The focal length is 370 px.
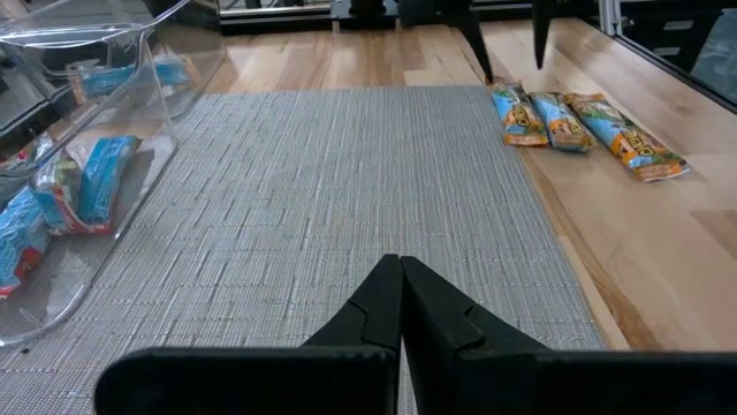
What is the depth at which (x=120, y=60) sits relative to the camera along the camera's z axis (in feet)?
1.147

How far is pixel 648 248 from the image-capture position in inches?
9.49

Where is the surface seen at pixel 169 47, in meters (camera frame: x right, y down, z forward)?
(-0.239, -0.193, 0.437)

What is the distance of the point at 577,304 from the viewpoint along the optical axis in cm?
21.3

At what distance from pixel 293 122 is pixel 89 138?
0.220 metres

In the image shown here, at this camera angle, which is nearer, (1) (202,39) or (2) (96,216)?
(2) (96,216)

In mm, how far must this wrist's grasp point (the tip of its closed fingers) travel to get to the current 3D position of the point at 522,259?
158

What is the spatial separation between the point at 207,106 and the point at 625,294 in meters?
0.445

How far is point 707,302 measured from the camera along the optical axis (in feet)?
0.687

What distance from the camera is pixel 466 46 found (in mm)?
573

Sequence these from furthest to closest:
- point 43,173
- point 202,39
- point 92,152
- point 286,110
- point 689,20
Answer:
1. point 689,20
2. point 202,39
3. point 286,110
4. point 92,152
5. point 43,173

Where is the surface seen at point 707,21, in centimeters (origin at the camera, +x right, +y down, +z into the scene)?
(61.9, -35.0, 68.1)

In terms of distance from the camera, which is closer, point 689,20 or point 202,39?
point 202,39

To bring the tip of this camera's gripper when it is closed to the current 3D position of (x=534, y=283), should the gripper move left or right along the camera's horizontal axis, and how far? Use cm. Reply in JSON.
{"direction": "right", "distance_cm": 8.9}

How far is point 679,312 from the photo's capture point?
0.674 feet

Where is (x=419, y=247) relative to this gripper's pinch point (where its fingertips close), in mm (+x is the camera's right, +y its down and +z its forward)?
(23, 5, 144)

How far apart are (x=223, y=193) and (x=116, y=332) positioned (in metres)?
0.131

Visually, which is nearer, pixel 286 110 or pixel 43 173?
pixel 43 173

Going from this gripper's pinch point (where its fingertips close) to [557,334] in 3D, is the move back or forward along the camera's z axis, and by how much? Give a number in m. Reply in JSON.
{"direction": "forward", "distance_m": 0.090}

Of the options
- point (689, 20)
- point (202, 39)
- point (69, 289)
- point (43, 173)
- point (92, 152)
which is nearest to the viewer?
point (69, 289)

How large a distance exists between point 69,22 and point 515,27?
64.2cm

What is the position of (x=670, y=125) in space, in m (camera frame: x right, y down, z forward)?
(0.299, -0.086, 0.368)

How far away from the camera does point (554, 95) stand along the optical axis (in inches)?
16.23

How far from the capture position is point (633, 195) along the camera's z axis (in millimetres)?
281

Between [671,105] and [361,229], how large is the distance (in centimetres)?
38.3

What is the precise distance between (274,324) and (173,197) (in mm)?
164

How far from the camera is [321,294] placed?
0.750ft
